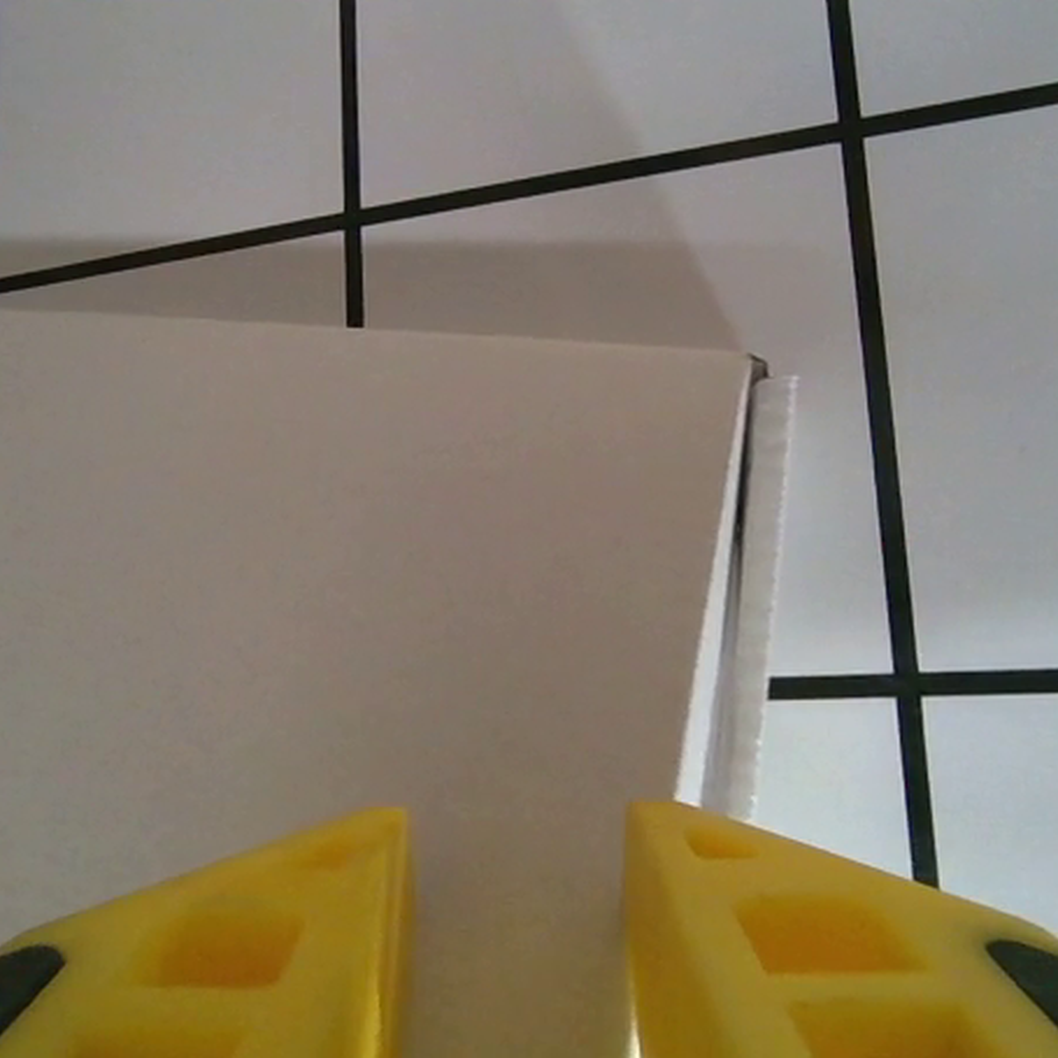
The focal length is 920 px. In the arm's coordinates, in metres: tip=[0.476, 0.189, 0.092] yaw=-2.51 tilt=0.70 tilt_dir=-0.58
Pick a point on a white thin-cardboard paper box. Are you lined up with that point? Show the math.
White thin-cardboard paper box: pixel (131, 598)
Going straight down, the gripper lands at: (526, 846)
Gap right in the image ≈ -0.058 m
Gap up in the image ≈ 0.029 m
Image right, in the arm's axes = (cos(yaw), sin(yaw)) = (cos(-2.51), sin(-2.51)) = (-0.807, -0.590)
Image up, in the arm's axes = (-sin(yaw), cos(yaw)) = (0.590, -0.807)
Move = gap right · image right + gap up · image up = -0.058 · (-0.807, -0.590) + 0.029 · (0.590, -0.807) = (0.064, 0.011) m
Target = tip + move = (0.476, 0.189) + (0.064, 0.011) = (0.540, 0.200) m
Distance to move = √(0.064² + 0.011²) = 0.065 m
Lined up (within 0.02 m)? 0.065 ≥ 0.02, so no
